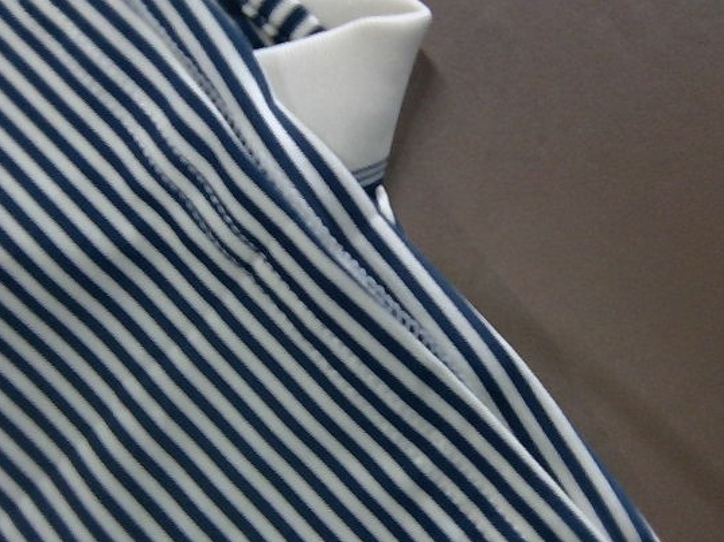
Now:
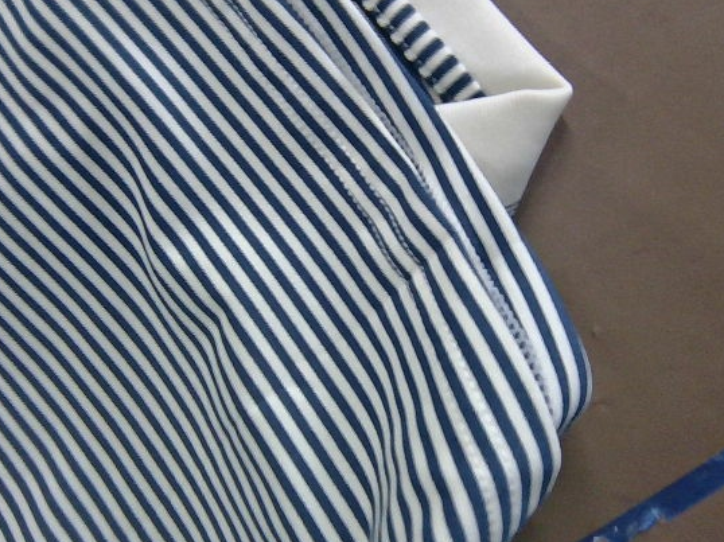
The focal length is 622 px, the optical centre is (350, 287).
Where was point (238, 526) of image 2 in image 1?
out of view
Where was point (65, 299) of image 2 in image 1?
out of view
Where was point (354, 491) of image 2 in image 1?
out of view
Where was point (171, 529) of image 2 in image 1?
out of view
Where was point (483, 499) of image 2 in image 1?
out of view
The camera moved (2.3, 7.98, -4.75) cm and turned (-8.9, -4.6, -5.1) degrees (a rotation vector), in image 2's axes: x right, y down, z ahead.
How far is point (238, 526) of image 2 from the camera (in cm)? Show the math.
Same point in image 1: out of view, so can't triangulate
Depth by eye ≈ 19.8 cm
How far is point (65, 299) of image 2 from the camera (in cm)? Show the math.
Same point in image 1: out of view, so can't triangulate
Depth by eye ≈ 22.0 cm
